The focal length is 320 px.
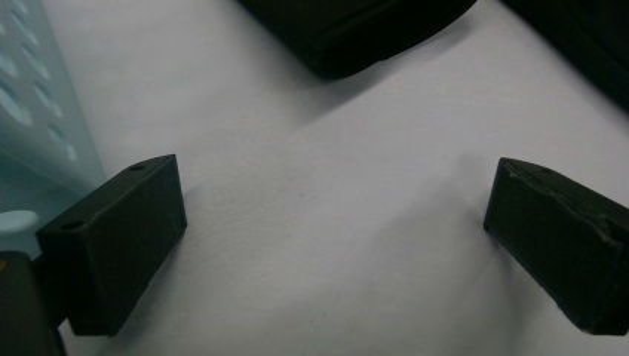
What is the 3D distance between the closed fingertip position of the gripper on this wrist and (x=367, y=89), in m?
0.037

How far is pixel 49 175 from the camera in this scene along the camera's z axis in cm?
7.2

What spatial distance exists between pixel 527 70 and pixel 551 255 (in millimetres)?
91

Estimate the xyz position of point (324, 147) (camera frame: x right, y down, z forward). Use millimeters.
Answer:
(3, -10, 109)

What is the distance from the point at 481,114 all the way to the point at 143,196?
112 millimetres

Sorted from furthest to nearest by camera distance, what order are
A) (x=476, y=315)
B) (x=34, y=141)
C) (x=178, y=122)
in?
1. (x=178, y=122)
2. (x=476, y=315)
3. (x=34, y=141)

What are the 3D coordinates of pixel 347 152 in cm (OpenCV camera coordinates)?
(1.1, -0.9, 10.8)

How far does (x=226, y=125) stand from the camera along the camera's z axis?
0.364ft

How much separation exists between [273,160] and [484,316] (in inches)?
3.03

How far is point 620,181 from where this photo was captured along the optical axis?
10.7 centimetres

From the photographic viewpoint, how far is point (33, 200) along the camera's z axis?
7.3cm

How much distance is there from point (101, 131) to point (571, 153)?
6.39 inches

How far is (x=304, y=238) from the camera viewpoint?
0.096 m

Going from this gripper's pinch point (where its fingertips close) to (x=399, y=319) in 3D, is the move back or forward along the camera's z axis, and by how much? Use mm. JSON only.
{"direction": "back", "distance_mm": 24}

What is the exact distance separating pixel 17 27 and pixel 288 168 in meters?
0.088

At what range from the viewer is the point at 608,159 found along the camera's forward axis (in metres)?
0.111

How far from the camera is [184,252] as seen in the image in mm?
93

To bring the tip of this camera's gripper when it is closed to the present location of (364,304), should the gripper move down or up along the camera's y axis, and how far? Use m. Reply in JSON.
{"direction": "down", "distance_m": 0.033}

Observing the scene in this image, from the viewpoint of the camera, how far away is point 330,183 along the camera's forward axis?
0.339 feet

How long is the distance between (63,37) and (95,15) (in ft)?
0.051

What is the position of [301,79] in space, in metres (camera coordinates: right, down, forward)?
(-0.005, -0.037, 0.120)

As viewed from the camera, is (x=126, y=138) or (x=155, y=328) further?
(x=126, y=138)

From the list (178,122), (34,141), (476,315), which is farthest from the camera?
(178,122)

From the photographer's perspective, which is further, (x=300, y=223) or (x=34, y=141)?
(x=300, y=223)

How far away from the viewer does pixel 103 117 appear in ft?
0.363

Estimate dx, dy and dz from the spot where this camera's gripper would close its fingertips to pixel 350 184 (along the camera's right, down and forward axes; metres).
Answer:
(0.002, 0.000, -0.008)

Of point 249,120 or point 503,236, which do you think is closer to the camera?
point 503,236
